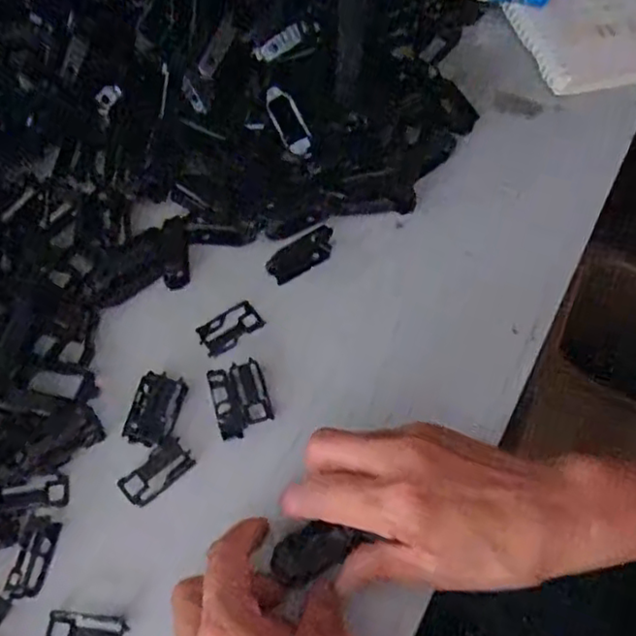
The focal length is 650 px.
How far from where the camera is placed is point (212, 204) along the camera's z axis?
0.436 metres

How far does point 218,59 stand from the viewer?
1.394ft

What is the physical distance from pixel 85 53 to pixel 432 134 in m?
0.244

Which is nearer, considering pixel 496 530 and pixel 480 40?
pixel 496 530

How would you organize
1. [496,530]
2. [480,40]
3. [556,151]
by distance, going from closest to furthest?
[496,530] → [556,151] → [480,40]

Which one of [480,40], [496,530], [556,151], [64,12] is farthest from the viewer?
[480,40]

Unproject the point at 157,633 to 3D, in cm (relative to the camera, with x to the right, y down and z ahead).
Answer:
(-8.1, 15.9, 32.9)

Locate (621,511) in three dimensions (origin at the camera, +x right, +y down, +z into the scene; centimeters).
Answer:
(13.7, 8.7, 29.3)

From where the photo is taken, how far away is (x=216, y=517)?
1.191ft

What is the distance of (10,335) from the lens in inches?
15.72

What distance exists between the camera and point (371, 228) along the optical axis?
44.6 centimetres

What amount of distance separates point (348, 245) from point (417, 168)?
7.9 centimetres

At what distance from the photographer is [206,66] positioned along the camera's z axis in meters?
0.427

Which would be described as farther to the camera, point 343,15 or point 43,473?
point 343,15

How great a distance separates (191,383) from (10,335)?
0.117m

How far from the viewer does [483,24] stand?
21.73 inches

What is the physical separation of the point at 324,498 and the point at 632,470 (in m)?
0.147

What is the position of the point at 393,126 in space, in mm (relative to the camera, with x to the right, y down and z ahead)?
(53, -135, 460)

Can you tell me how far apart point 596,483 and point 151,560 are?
22.7 cm

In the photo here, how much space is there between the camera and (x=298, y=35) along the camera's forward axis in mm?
407

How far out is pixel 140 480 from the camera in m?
0.354

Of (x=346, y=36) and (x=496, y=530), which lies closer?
(x=496, y=530)

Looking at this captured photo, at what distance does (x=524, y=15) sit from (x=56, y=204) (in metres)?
0.402
